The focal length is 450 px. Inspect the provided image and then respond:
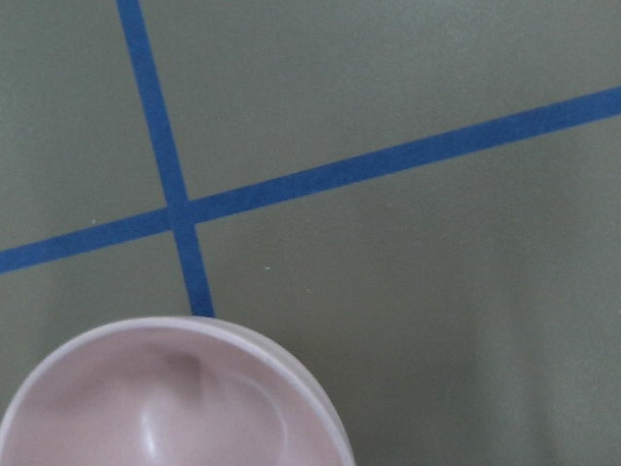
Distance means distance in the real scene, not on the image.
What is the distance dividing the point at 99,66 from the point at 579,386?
230 millimetres

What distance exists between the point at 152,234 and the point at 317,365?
8.7 cm

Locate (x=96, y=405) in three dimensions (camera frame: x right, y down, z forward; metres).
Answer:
(-0.079, 0.064, 0.167)

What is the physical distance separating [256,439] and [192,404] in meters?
0.029

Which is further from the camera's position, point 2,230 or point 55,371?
point 2,230

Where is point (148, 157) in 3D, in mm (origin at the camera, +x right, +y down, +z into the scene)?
(-68, -32, 190)

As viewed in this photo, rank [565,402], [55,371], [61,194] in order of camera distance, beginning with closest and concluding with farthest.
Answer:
[55,371], [565,402], [61,194]

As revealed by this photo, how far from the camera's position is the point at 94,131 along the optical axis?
194 mm

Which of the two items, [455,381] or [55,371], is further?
[455,381]

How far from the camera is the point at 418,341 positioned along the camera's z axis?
0.175 metres

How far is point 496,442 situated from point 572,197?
0.316 feet

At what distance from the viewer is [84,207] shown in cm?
19.6

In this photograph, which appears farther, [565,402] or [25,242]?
[25,242]

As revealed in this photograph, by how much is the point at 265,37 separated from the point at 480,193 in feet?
0.341

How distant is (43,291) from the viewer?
0.200 m

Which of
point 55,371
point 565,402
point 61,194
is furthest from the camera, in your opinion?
point 61,194

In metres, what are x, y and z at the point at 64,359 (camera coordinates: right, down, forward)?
(-0.079, 0.041, 0.146)

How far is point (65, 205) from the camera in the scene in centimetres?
19.7

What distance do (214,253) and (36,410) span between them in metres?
0.081

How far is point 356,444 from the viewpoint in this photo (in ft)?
0.589

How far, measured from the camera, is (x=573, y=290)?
0.545 feet

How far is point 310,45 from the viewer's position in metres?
0.178

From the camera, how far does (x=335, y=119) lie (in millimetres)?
177
